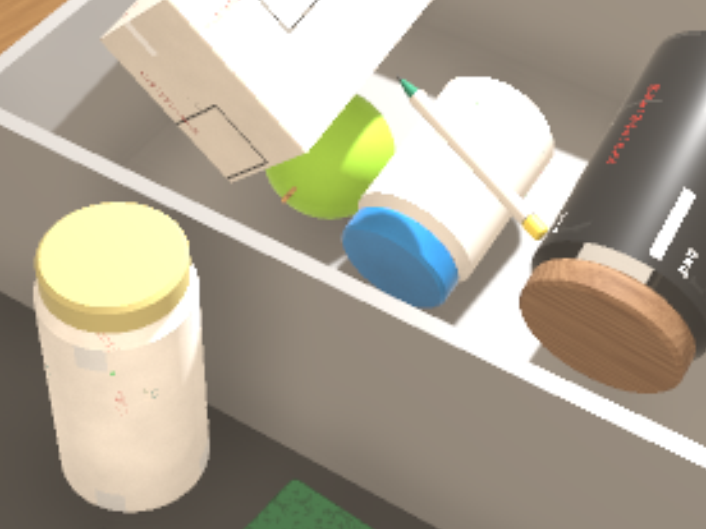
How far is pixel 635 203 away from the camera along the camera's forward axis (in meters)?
0.683

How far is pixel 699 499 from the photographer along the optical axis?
0.606 meters

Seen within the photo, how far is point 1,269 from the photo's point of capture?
0.790 meters

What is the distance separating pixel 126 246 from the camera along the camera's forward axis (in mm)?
644

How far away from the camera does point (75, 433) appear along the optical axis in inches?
26.82

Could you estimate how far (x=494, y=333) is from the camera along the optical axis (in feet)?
2.587

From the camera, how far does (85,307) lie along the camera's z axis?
62.3 cm

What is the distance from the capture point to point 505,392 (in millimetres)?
630

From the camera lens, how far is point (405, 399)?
670 mm
